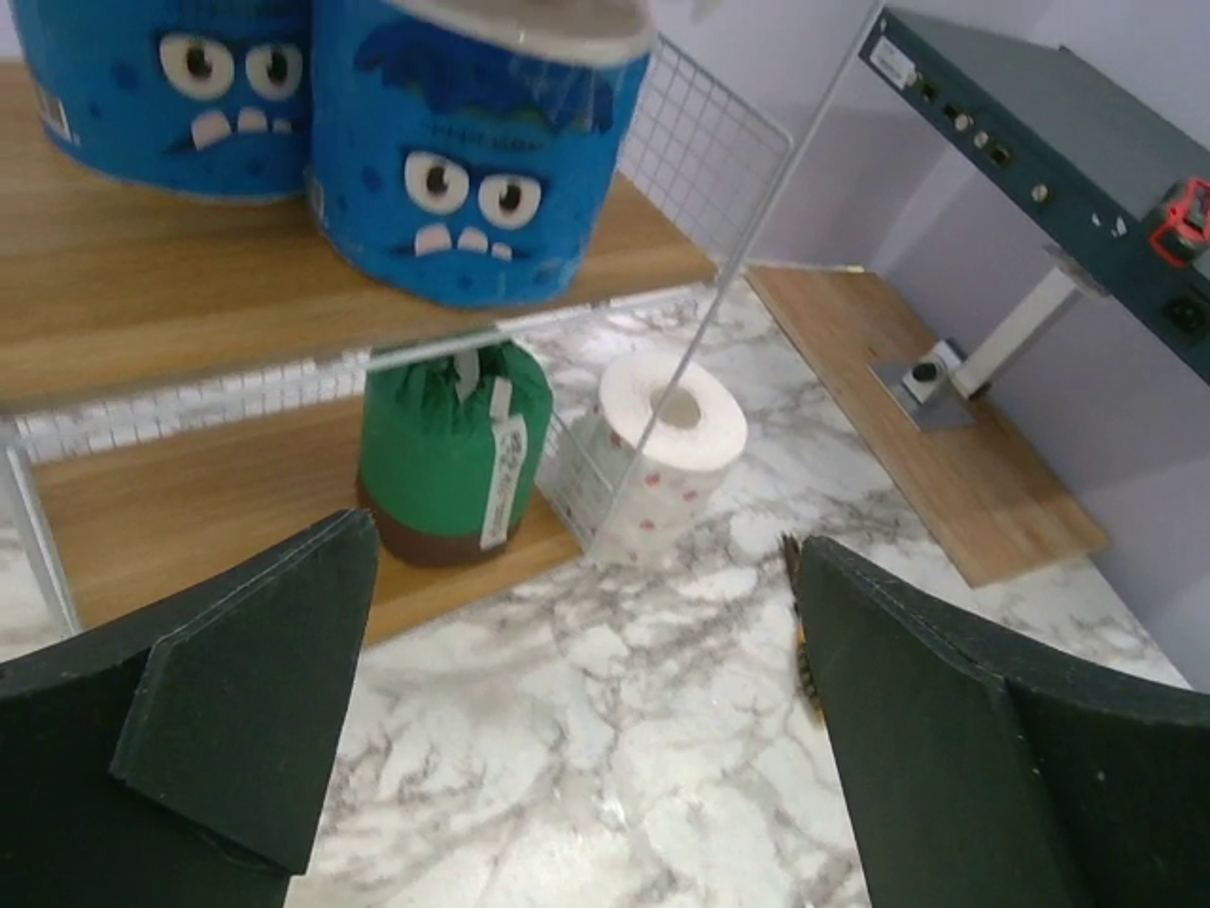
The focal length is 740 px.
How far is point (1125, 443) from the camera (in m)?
0.756
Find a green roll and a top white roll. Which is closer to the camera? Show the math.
Green roll: pixel (456, 426), depth ≈ 40.5 cm
Top white roll: pixel (581, 33), depth ≈ 22.3 cm
Compare the depths: 22.3 < 40.5
Answer: top white roll
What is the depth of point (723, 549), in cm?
59.6
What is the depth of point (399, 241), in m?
0.261
